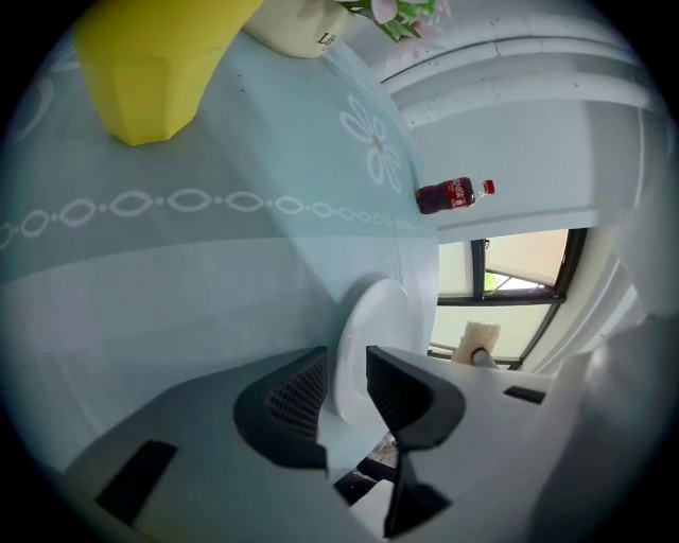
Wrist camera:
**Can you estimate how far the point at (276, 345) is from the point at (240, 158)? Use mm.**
107 mm

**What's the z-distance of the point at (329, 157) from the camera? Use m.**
0.120 m

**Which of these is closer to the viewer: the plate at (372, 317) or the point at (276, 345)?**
the point at (276, 345)

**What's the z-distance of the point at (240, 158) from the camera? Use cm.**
6.9 cm

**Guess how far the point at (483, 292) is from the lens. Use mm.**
1217 mm

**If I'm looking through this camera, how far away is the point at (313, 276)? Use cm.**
10.5 cm

